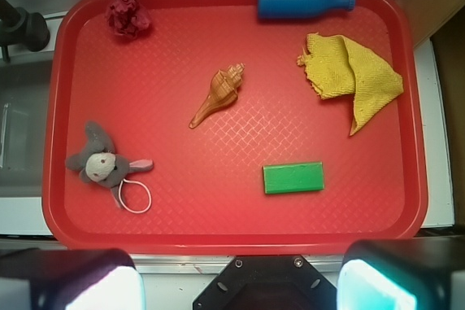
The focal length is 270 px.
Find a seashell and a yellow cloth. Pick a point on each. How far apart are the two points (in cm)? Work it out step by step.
Seashell: at (218, 94), depth: about 27.9 cm
Yellow cloth: at (349, 74), depth: about 27.6 cm
Gap across the image: about 14.0 cm
Depth gap = 27.9 - 27.6 = 0.3 cm
Total distance = sqrt(gap across the image^2 + depth gap^2) = sqrt(14.0^2 + 0.3^2) = 14.0 cm
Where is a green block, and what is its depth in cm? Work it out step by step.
Position in the image: (293, 178)
Opposite edges: (263, 180), (323, 176)
Size in pixels = sqrt((323 - 263)^2 + (180 - 176)^2) = 60 px
Actual size: about 6.2 cm
Depth = focal length * actual size / size in pixels = 270 * 6.2 / 60 = 27.9 cm
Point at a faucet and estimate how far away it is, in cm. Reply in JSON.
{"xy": [17, 22], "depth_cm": 28.7}
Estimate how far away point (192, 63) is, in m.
0.30
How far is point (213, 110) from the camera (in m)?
0.29
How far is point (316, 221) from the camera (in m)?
0.28
